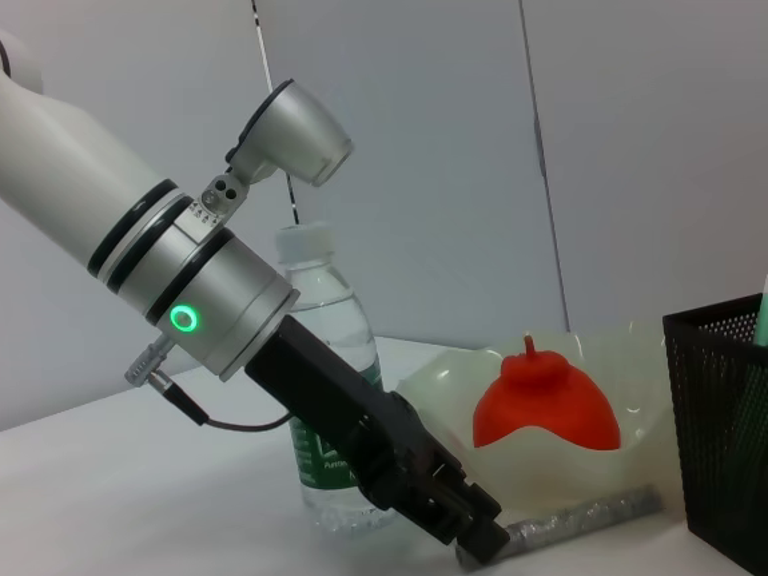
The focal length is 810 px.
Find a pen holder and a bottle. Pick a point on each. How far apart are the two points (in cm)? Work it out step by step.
Pen holder: at (719, 369), depth ≈ 35.0 cm
Bottle: at (327, 309), depth ≈ 44.6 cm
Gap across the image ≈ 17.2 cm
Depth gap = 44.6 - 35.0 = 9.6 cm
Straight-line distance = sqrt(gap across the image^2 + depth gap^2) = sqrt(17.2^2 + 9.6^2) = 19.7 cm
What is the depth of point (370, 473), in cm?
37.3
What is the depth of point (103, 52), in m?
0.883
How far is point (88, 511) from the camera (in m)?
0.583
